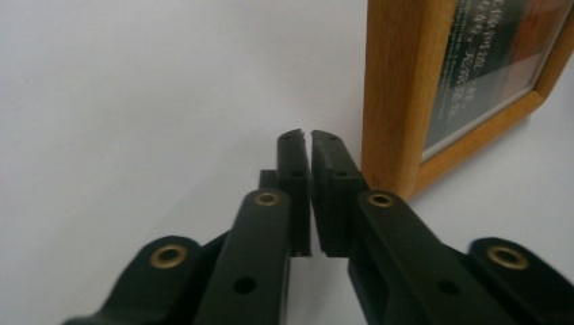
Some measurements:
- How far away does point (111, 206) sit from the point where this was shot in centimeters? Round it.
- 12 centimetres
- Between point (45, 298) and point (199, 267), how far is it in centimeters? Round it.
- 8 centimetres
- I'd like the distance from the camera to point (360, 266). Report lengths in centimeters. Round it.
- 7 centimetres
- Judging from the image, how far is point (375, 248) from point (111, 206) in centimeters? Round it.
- 11 centimetres
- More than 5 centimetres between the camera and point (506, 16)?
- yes
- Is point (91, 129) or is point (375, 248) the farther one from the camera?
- point (91, 129)
